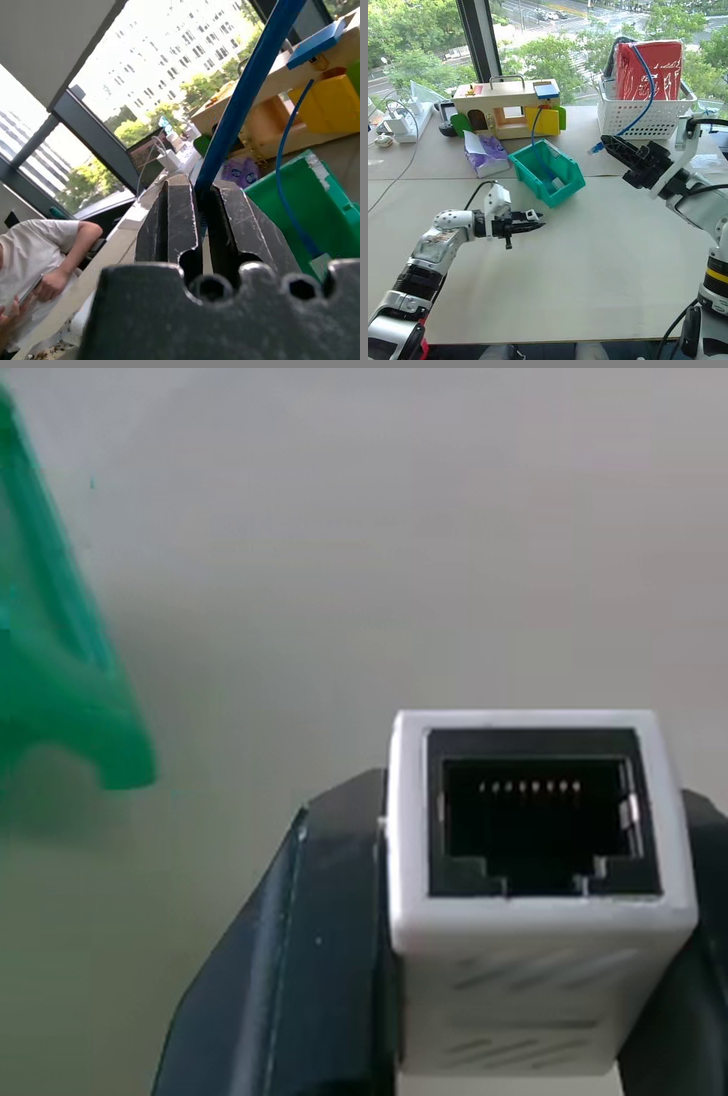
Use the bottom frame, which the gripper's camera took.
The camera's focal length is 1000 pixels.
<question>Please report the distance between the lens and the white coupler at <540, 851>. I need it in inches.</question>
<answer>about 3.1 in</answer>
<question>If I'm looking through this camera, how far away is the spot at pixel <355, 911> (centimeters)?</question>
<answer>about 7.0 cm</answer>
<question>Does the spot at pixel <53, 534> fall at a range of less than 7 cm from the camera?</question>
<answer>no</answer>
